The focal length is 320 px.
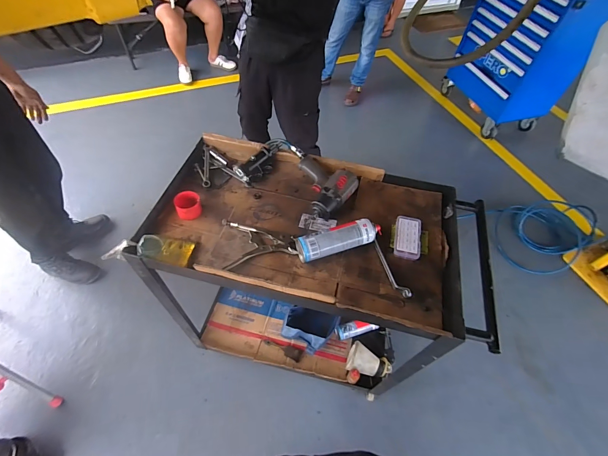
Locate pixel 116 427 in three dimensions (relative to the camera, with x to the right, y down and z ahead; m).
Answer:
(-0.767, 0.813, 1.288)

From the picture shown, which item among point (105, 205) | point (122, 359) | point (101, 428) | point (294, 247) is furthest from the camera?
point (105, 205)

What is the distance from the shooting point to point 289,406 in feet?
4.479

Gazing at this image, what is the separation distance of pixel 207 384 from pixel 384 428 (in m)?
0.795

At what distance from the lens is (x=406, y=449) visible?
136.3 cm

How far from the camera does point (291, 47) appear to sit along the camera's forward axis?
1251 millimetres

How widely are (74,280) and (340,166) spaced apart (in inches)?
59.60

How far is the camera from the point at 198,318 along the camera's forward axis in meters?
1.457

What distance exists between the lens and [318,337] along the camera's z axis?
1373mm

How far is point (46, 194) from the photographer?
4.692 ft

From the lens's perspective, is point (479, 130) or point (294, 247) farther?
point (479, 130)

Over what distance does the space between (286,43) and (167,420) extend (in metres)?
1.605

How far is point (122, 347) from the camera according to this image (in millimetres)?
1455

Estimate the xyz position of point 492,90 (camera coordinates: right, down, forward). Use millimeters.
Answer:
(1394, -1020, 2332)

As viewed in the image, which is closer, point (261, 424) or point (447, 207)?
point (447, 207)

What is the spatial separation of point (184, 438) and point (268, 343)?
19.11 inches

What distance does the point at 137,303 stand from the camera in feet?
5.043

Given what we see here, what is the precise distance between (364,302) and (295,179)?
425 millimetres

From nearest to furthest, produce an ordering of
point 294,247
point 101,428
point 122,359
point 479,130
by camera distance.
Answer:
point 294,247 < point 101,428 < point 122,359 < point 479,130

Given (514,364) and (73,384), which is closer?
(73,384)

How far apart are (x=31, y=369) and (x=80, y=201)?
3.254ft

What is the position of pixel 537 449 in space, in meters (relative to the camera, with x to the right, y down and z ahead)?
(1.035, 0.980, 1.396)

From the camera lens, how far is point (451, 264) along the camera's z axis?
805 mm
